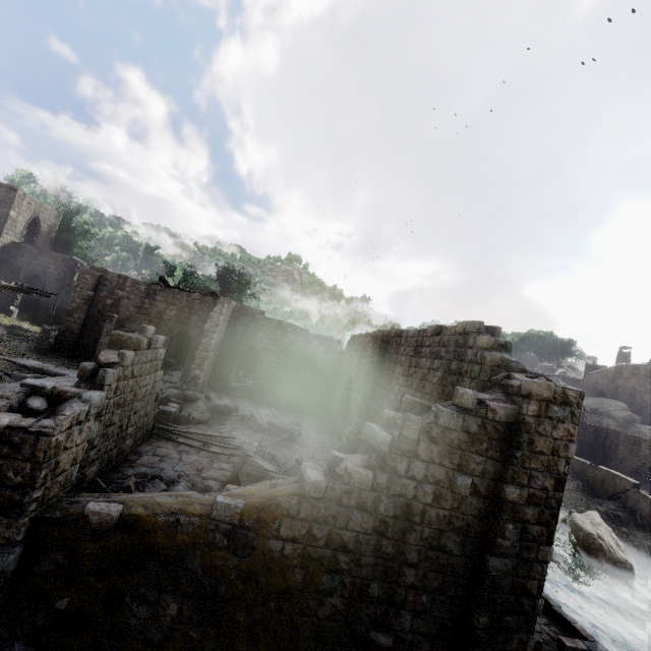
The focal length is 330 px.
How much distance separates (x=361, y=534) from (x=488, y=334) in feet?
21.4

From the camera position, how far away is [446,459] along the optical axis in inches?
267

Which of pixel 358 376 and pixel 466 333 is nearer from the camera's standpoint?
pixel 466 333

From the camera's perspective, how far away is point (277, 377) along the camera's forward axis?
25.7 meters

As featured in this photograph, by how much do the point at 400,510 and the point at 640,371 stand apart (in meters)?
84.3

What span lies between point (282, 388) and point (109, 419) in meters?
17.7

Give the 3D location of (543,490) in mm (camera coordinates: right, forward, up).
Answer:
(4530, 6758, -3432)

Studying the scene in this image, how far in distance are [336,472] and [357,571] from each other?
1867 mm

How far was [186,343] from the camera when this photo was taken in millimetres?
33656

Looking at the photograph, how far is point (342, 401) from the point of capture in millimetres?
21766

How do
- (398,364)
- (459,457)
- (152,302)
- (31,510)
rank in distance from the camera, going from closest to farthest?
(31,510)
(459,457)
(398,364)
(152,302)

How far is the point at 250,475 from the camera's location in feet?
38.1

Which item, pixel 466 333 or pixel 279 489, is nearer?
pixel 279 489

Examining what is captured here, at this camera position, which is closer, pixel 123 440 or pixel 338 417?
pixel 123 440

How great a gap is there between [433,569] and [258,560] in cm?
355

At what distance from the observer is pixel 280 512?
621 centimetres

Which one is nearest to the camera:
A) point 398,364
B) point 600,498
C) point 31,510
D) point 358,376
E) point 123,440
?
point 31,510

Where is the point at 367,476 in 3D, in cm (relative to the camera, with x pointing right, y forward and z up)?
(84, 650, -301)

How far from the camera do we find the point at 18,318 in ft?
89.5

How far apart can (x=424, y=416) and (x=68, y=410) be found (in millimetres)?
6828

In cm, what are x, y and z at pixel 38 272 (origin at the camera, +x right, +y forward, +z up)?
(-2566, 2906, 477)

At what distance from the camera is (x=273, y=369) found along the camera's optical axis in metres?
25.6

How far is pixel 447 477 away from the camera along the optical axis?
6777 millimetres
